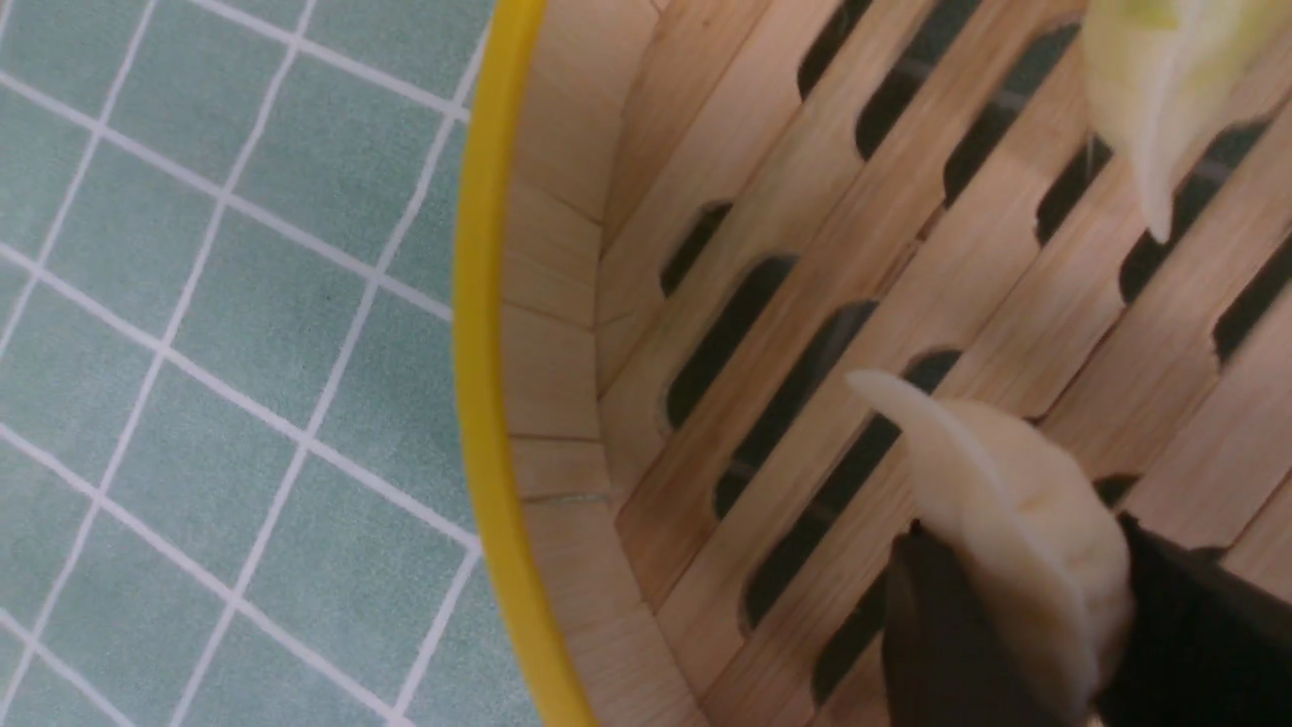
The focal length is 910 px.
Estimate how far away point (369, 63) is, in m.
0.200
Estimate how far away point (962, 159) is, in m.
0.144
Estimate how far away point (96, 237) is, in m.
0.223
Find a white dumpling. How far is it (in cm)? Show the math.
Pixel: (1011, 508)
Edge pixels: (956, 554), (1082, 472)
Span in the image = √((1082 − 956)² + (554 − 472)²) = 150 px
Real span ≈ 1.7 cm
Distance = focal length × real span / span in the image = 910 × 1.7 / 150 = 10.3 cm
